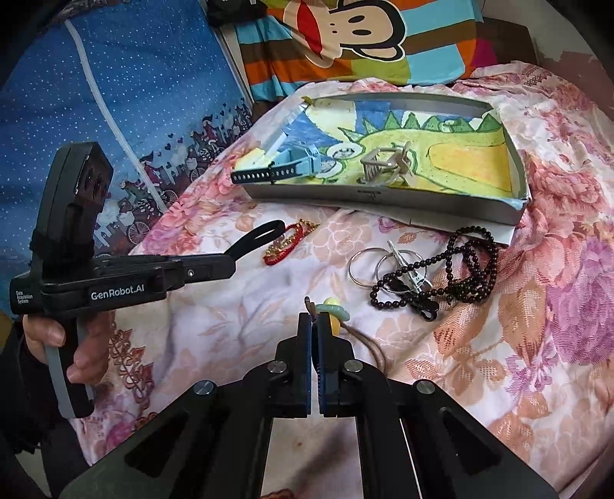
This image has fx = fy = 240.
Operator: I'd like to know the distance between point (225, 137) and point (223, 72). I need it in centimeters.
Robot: ~39.9cm.
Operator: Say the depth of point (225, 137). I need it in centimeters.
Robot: ~102.1cm.
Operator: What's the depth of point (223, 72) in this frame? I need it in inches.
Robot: ~35.3in.
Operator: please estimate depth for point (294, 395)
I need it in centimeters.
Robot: ~6.9cm.
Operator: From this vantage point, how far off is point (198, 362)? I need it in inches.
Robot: ~6.7in.
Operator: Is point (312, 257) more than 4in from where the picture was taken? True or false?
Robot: True.
